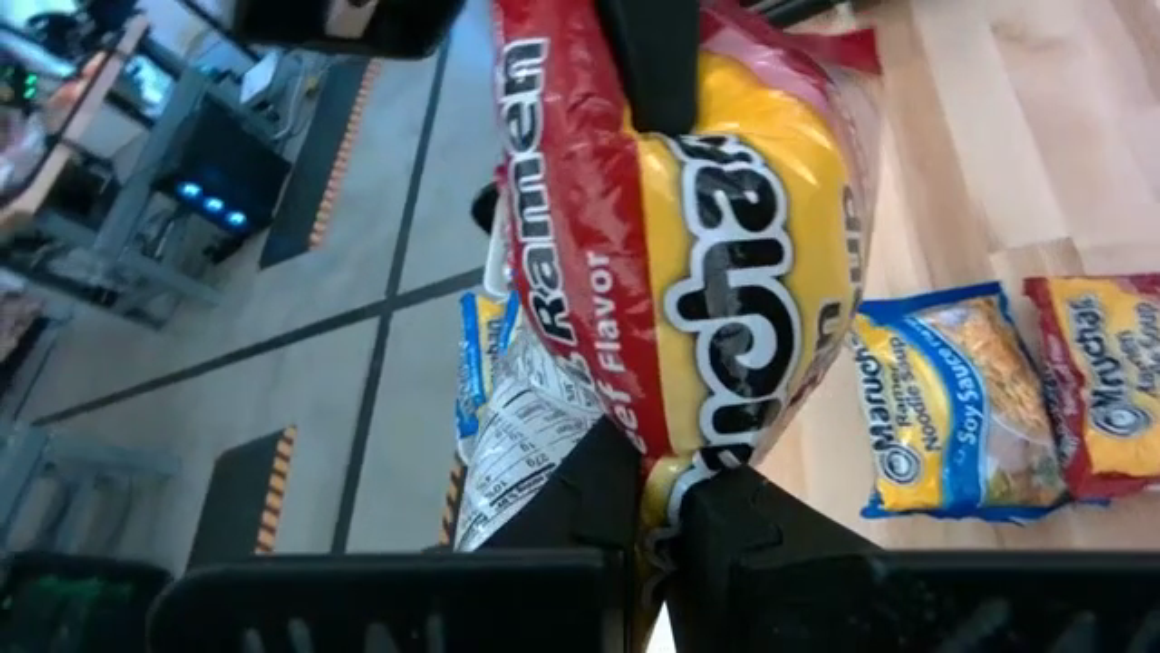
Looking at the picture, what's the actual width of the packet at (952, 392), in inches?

The width of the packet at (952, 392) is 3.6 inches.

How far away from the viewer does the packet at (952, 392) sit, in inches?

The range from the camera to the packet at (952, 392) is 12.5 inches.

